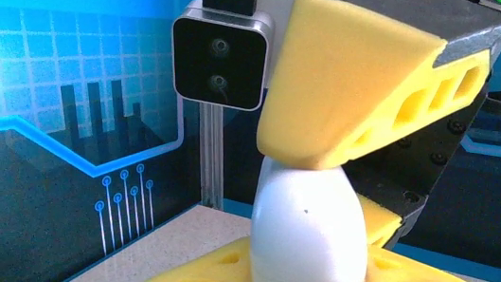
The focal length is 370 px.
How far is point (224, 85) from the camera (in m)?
0.17
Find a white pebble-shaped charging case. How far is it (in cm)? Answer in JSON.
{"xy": [308, 263], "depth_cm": 5.8}
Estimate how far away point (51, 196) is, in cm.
54.8
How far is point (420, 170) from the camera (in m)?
0.15
